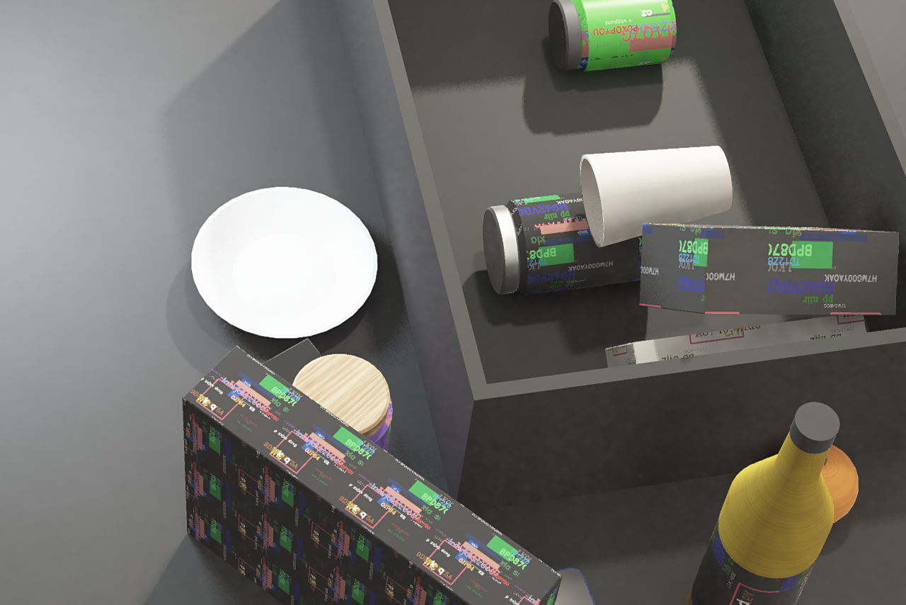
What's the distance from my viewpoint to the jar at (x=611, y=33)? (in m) 1.93 metres, roughly.
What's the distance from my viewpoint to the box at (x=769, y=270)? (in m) 1.64 metres, roughly.
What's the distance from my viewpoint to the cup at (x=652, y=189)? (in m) 1.72 metres, roughly.
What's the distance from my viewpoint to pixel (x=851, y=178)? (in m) 1.83 metres, roughly.
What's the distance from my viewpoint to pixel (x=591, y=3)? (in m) 1.93 metres, roughly.
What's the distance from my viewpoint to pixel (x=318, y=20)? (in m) 1.99 metres, roughly.
